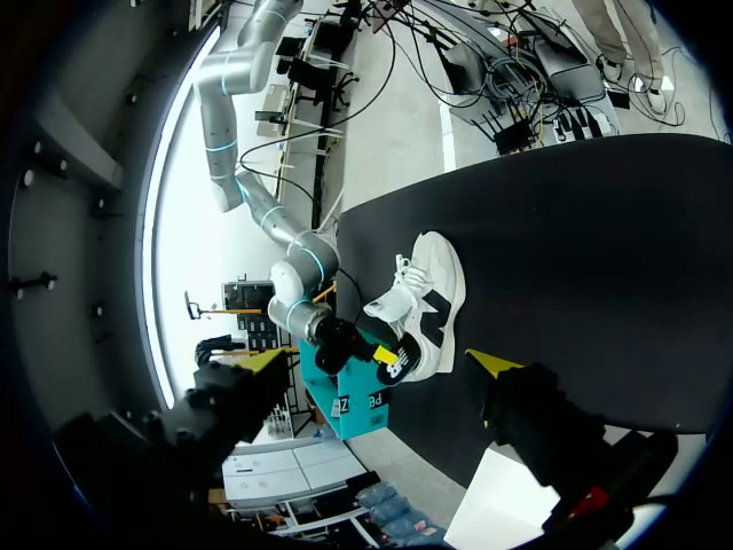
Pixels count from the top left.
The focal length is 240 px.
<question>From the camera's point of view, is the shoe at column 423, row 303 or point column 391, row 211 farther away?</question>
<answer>Point column 391, row 211.</answer>
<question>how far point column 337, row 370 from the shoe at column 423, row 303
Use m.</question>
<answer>0.222 metres.</answer>
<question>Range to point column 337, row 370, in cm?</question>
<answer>45.6 centimetres.</answer>
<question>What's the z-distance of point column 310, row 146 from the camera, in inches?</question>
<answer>132.7 inches.</answer>
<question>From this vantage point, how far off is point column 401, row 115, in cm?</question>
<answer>179.0 centimetres.</answer>
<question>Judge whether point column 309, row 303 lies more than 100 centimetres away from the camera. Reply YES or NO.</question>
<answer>NO.</answer>
